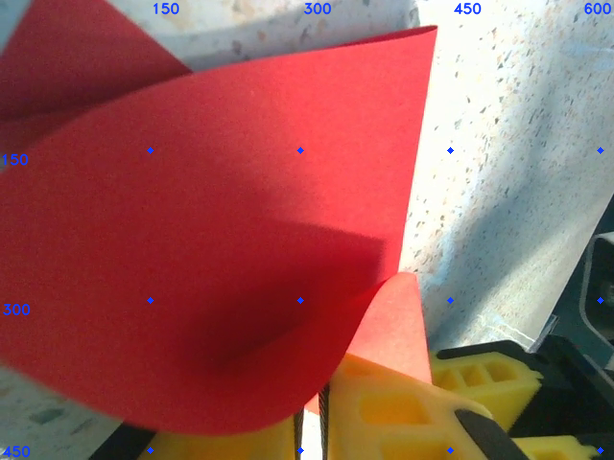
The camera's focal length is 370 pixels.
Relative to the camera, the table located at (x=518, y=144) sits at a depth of 5.9 inches.
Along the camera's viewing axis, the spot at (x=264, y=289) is 2.9 inches out.
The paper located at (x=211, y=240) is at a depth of 2.4 inches.
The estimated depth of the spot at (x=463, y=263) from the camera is 6.5 inches.
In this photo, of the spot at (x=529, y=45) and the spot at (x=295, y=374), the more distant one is the spot at (x=529, y=45).
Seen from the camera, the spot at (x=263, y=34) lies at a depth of 2.2 inches.
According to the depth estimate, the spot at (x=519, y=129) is 5.7 inches from the camera.
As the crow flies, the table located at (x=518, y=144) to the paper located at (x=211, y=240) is 5.5 inches.
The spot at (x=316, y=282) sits 3.3 inches from the camera.
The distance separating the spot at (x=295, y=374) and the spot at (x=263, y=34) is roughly 2.4 inches.
